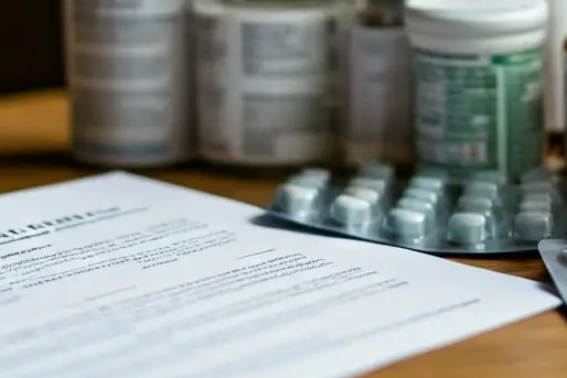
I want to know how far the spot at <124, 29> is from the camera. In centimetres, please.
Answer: 89.1 cm
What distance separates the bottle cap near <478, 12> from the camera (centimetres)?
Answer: 84.1 cm
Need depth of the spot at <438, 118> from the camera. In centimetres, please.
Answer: 85.1 cm
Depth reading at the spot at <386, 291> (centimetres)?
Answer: 74.5 cm
